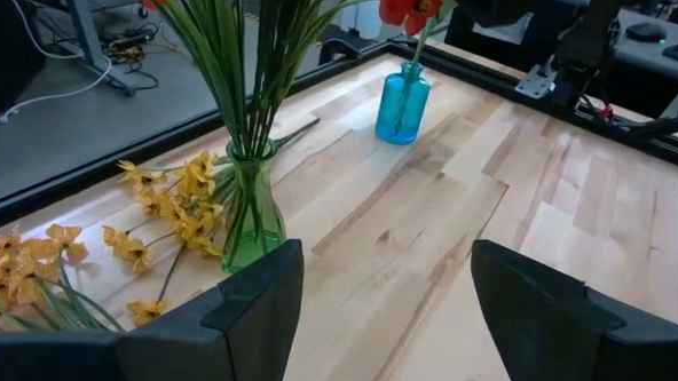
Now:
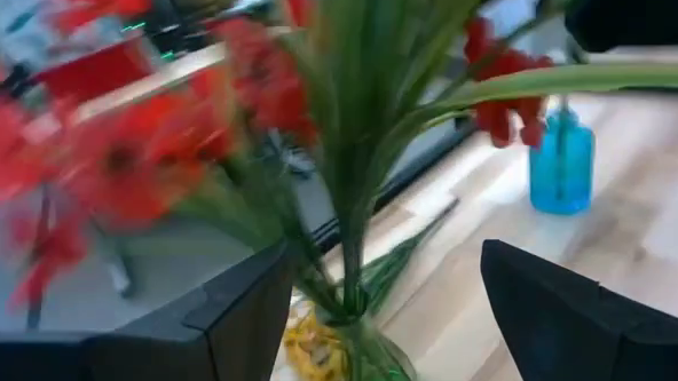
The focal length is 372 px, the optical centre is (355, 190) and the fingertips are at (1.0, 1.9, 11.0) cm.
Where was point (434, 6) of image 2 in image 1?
out of view
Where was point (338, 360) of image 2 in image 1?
[211, 218]
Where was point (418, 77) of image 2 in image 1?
out of view
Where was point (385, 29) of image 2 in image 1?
out of view
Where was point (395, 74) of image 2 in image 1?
out of view
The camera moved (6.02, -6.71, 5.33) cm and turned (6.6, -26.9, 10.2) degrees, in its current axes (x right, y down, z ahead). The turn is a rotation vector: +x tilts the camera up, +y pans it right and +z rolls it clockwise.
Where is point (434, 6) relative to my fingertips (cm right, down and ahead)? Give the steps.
In image 1: out of view, so can't triangulate
Depth ≈ 13.3 cm
Right of the camera = (x − centre x) × depth ÷ focal length = (434 − 355) × 13.3 ÷ 372 = 2.8 cm
Down from the camera = (y − centre y) × depth ÷ focal length = (6 − 190) × 13.3 ÷ 372 = -6.6 cm
From the fingertips = (right, down, depth) − fingertips = (2.8, -6.6, 13.3) − (1.0, 1.9, 11.0) = (1.8, -8.5, 2.3) cm
Between the fingers? no
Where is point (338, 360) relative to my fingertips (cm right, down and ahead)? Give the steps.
In image 1: (211, 218)
Lens distortion: small
Without the rotation = (211, 218) rotated by (-6.6, 26.9, -10.2) degrees = (401, 268)
Disparity in y = 268 − 360 = -92 px
Pixels from centre = 268 − 190 = 78 px
Depth = (focal length × move down − pixels from centre × move ahead) ÷ disparity = (372 × (-6.71) − 78 × 5.33) ÷ (-92) = (-2496.12 − 415.74) ÷ (-92) = -2911.86 ÷ (-92) = 31.7 cm
Right of the camera ≈ -1.5 cm
Down from the camera ≈ 14.7 cm
From the fingertips = (right, down, depth) − fingertips = (-1.5, 14.7, 31.7) − (1.0, 1.9, 11.0) = (-2.5, 12.8, 20.7) cm
Between the fingers? no
